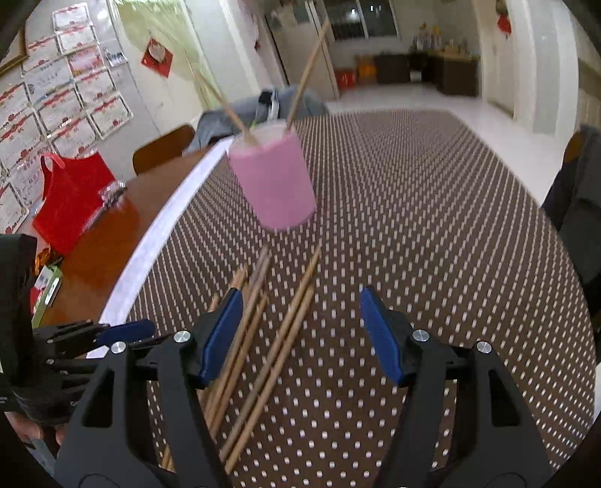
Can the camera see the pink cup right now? yes
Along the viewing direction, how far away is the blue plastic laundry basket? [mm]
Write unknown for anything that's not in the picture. unknown
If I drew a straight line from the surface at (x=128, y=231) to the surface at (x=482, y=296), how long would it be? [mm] 616 millimeters
